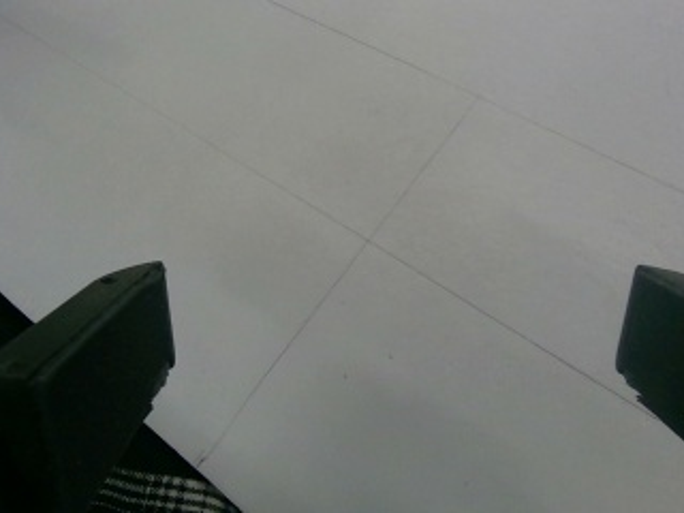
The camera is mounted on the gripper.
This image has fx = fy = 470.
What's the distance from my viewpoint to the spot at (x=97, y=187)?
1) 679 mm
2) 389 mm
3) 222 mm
3
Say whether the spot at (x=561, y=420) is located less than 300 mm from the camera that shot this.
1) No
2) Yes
2
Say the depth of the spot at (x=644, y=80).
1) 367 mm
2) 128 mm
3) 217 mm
3
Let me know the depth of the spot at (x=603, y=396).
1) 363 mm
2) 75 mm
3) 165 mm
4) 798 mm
3
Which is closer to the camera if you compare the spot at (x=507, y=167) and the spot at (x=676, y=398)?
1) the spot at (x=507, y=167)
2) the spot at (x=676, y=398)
2
